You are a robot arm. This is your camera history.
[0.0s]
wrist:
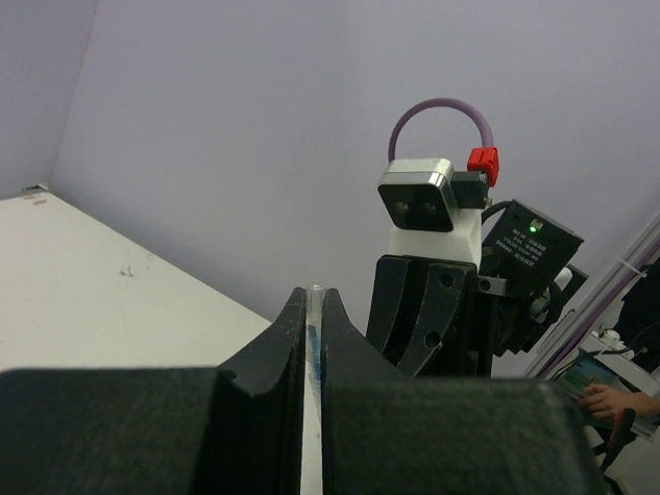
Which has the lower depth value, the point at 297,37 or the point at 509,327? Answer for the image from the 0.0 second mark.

Pretty sure it's the point at 509,327.

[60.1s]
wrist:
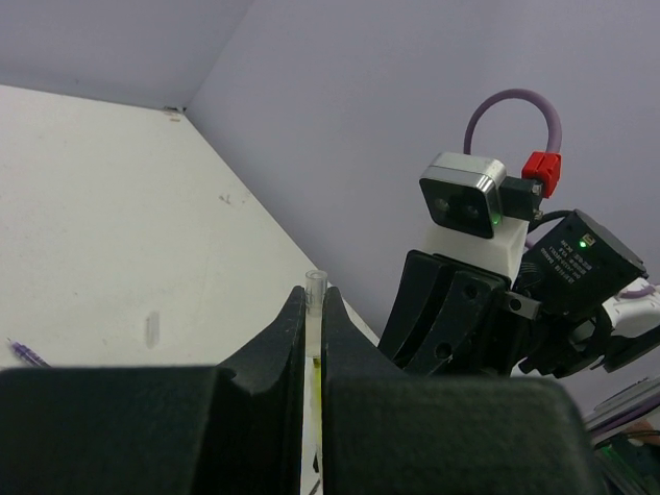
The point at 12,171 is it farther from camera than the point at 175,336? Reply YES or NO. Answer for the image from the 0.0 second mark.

YES

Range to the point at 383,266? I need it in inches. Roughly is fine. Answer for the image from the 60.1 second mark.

Maybe 32 inches.

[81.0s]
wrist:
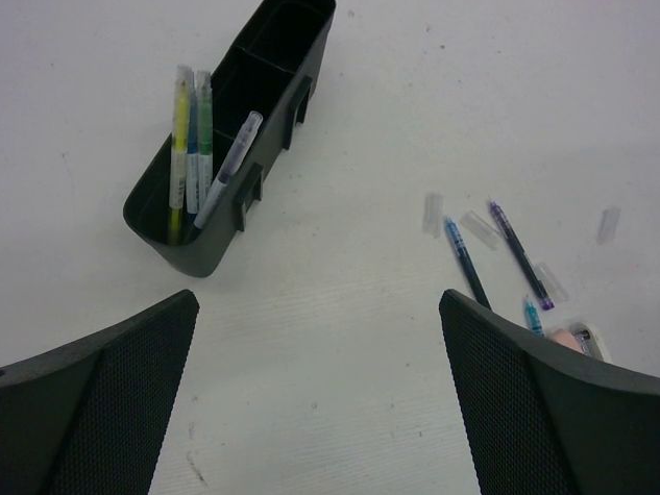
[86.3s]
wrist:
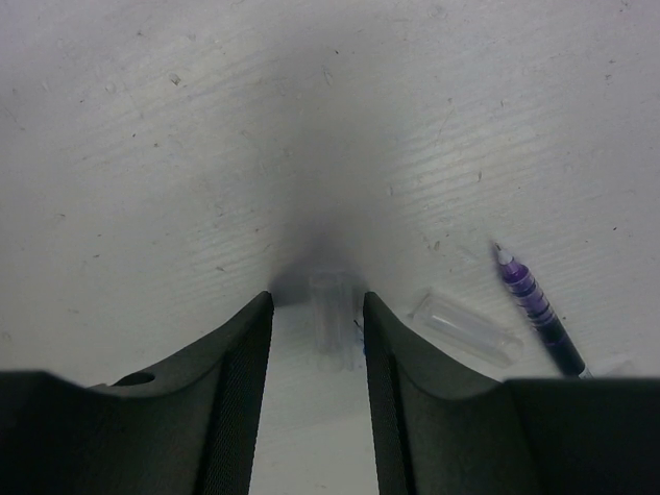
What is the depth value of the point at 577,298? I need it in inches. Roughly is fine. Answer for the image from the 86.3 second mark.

Roughly 6 inches.

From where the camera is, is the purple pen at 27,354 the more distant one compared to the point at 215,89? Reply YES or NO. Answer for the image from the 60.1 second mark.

NO

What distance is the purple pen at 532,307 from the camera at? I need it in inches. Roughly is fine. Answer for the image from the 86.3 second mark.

6 inches or so.

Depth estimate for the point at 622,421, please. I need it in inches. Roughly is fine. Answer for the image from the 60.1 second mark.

26 inches or so.

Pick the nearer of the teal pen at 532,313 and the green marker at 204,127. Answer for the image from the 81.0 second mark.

Should be the green marker.

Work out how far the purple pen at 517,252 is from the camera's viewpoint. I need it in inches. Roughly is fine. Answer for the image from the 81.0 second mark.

I'd estimate 15 inches.

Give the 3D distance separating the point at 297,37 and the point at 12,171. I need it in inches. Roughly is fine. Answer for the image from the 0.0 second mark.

It's about 23 inches.

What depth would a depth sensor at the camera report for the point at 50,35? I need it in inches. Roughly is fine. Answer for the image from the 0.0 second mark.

About 27 inches.

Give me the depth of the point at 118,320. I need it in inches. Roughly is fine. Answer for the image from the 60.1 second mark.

About 18 inches from the camera.

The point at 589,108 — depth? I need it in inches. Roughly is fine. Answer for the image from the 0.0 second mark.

Somewhere near 25 inches.

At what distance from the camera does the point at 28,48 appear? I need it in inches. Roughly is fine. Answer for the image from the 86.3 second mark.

Depth: 5 inches.

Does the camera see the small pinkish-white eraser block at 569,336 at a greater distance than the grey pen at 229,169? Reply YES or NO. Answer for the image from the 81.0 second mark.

YES

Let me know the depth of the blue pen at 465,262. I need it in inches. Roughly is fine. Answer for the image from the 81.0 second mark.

Approximately 15 inches.

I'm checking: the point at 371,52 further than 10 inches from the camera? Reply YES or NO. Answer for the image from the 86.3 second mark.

NO

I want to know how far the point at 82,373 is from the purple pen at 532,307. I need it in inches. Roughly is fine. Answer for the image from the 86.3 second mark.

Close to 7 inches.

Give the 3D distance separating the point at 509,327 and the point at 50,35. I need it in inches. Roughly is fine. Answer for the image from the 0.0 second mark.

32 inches or so.

